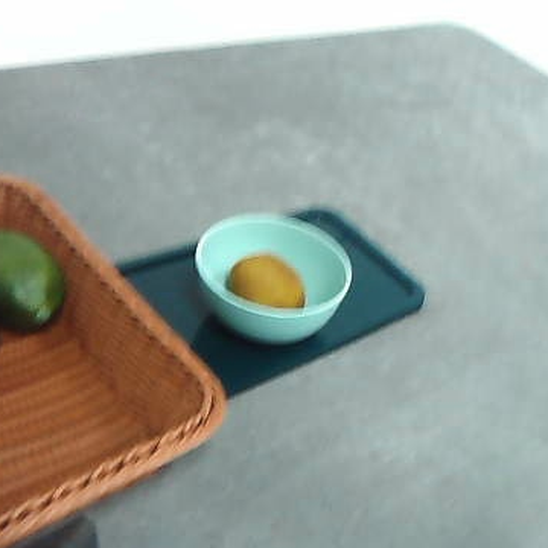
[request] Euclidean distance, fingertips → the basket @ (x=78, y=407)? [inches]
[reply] It measures 15.3 inches.
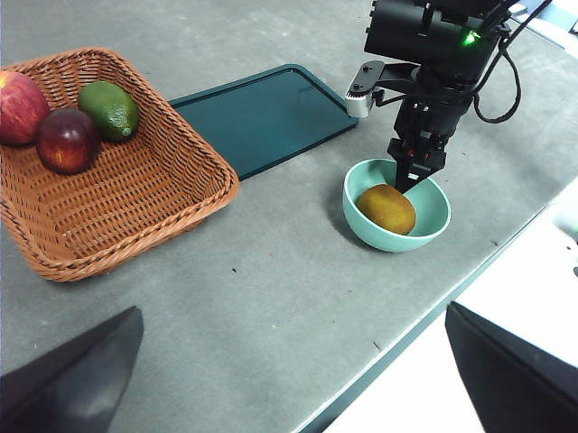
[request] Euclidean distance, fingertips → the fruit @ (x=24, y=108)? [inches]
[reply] It measures 17.0 inches.
